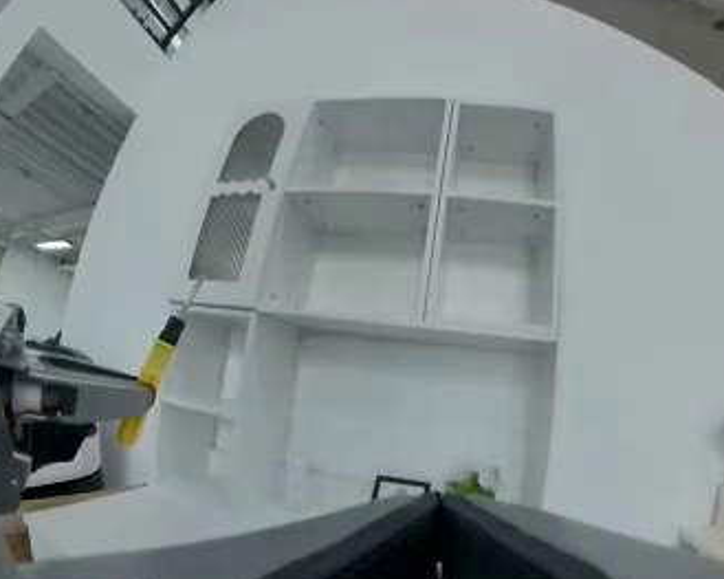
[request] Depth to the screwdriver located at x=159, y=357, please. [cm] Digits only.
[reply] 26.6
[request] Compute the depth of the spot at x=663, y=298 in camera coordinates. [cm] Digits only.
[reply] 72.4
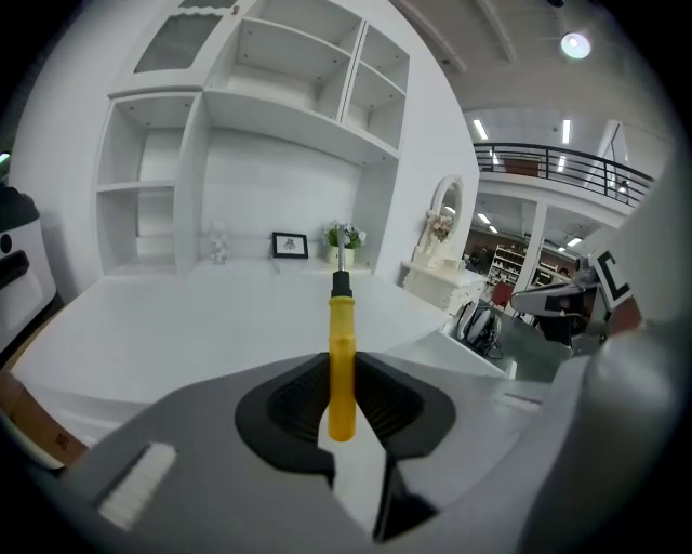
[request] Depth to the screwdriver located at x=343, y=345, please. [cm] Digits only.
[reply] 10.2
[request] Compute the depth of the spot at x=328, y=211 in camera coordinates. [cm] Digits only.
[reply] 75.6
